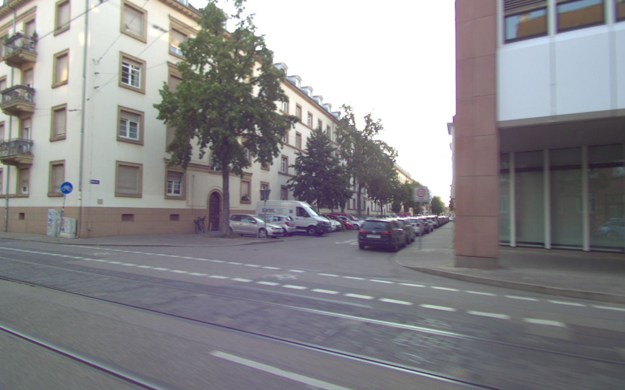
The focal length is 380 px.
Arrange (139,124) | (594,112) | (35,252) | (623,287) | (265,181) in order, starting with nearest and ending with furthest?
(623,287)
(594,112)
(35,252)
(139,124)
(265,181)

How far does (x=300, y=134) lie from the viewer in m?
44.7

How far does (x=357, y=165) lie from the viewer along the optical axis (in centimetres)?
5337

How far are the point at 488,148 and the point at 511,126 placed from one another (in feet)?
2.78

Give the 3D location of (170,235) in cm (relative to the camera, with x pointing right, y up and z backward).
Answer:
(-935, -260, -2471)

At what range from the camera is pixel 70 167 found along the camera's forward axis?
67.8ft

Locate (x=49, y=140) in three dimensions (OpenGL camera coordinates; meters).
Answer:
(-15.67, 3.15, -21.87)

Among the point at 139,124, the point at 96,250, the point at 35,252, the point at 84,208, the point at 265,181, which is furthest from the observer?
the point at 265,181

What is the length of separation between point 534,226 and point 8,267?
16.9m

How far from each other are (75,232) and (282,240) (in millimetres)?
11721

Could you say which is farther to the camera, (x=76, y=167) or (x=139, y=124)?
(x=139, y=124)

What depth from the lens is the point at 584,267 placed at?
35.9 ft

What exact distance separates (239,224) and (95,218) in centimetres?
824

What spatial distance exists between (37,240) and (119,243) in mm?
5101

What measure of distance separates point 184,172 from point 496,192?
16567 mm

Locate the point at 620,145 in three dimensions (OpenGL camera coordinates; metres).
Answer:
(10.06, 1.59, -13.18)

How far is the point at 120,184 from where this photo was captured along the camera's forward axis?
21955 mm

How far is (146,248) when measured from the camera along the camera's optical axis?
16659 millimetres

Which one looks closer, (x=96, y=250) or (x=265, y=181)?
(x=96, y=250)

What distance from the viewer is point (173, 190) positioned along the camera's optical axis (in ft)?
83.6

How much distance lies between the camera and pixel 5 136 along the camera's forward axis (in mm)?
25016

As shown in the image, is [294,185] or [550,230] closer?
[550,230]

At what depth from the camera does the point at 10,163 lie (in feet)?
78.0
